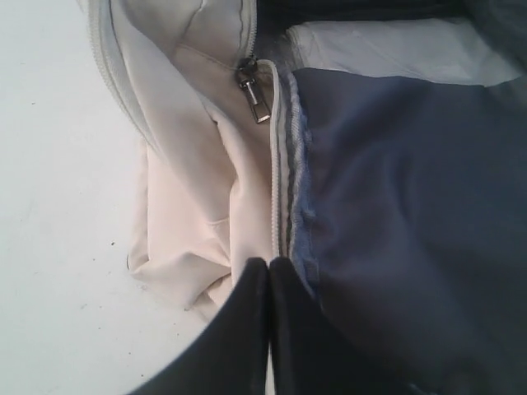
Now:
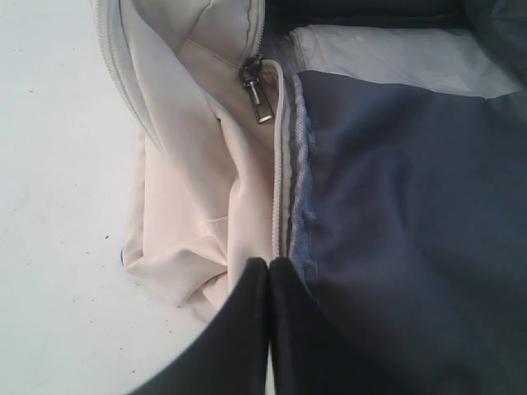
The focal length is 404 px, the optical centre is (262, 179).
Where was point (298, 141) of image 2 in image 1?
[294, 139]
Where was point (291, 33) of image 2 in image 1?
[288, 31]
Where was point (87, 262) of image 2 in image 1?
[94, 269]
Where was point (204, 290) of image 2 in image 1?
[210, 293]
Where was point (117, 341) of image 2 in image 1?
[126, 347]
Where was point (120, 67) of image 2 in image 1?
[115, 74]
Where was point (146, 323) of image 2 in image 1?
[154, 328]
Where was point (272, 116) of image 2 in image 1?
[269, 116]
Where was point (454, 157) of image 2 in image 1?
[455, 148]
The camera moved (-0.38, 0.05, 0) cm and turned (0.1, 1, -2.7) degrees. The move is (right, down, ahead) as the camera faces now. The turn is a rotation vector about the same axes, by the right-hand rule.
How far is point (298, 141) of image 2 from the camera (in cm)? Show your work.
Match in image 1: (294, 139)
Lens distortion: small
Corrected for the turn = (294, 139) rotated by (-0.1, -1, 2.7) degrees = (289, 141)
Disparity in x = 289 - 298 = -9 px, too small to triangulate
Depth by eye ≈ 17.3 cm
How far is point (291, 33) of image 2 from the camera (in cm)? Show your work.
Match in image 1: (288, 31)
Lens distortion: small
Corrected for the turn = (288, 31) rotated by (-0.1, -1, 2.7) degrees = (288, 33)
Disparity in x = 288 - 291 = -3 px, too small to triangulate
Depth by eye ≈ 41.3 cm
